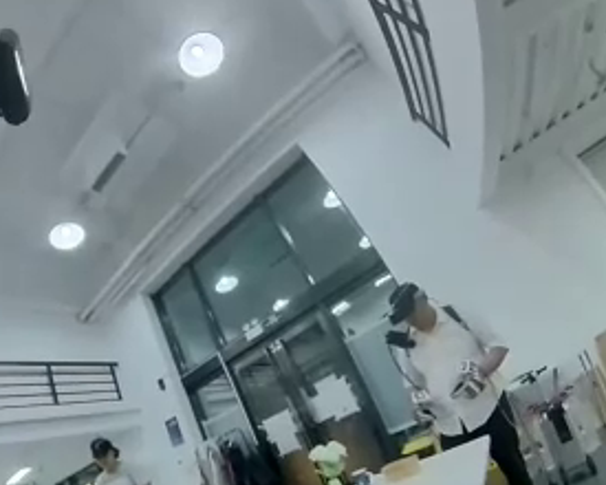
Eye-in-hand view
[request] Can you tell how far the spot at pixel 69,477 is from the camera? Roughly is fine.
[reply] 3.5 meters
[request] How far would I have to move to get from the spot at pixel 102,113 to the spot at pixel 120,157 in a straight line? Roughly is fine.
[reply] 0.6 meters
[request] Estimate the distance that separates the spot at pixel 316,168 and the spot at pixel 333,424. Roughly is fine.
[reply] 3.6 meters
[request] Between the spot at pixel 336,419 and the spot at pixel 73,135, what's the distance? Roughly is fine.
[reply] 5.0 meters
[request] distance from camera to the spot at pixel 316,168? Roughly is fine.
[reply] 5.3 meters
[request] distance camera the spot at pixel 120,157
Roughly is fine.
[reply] 4.2 meters
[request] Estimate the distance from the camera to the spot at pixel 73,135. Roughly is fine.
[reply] 3.9 meters
